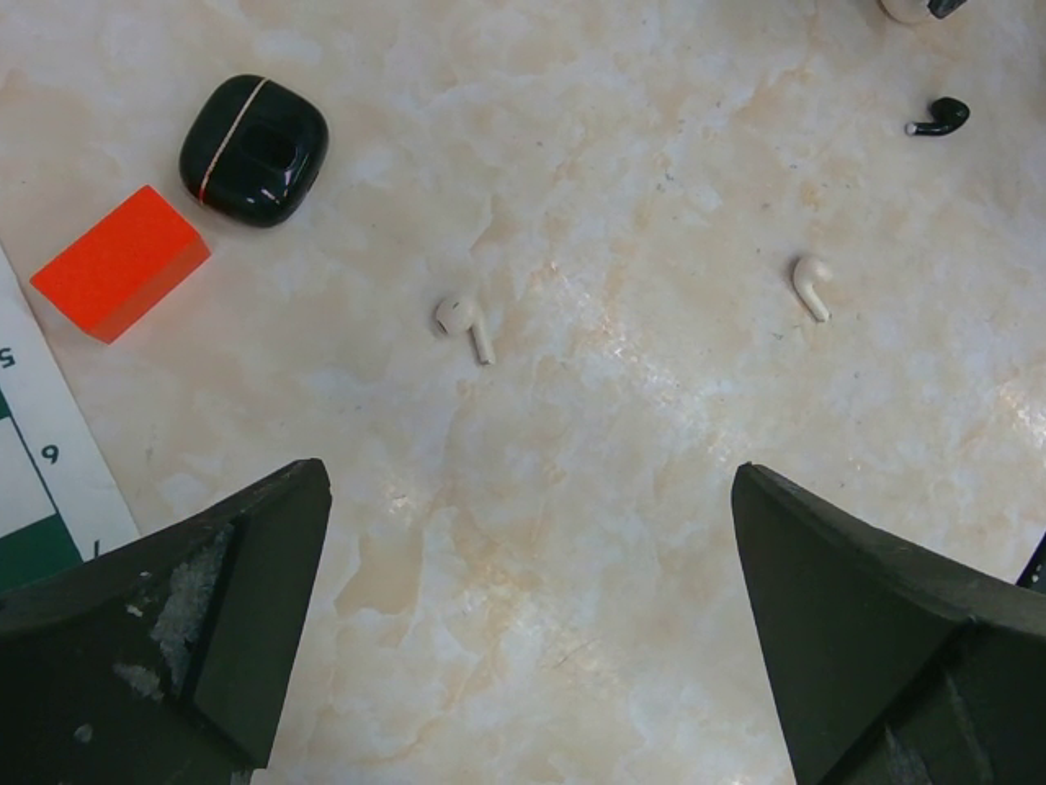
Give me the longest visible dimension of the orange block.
Looks like 4.9 centimeters.
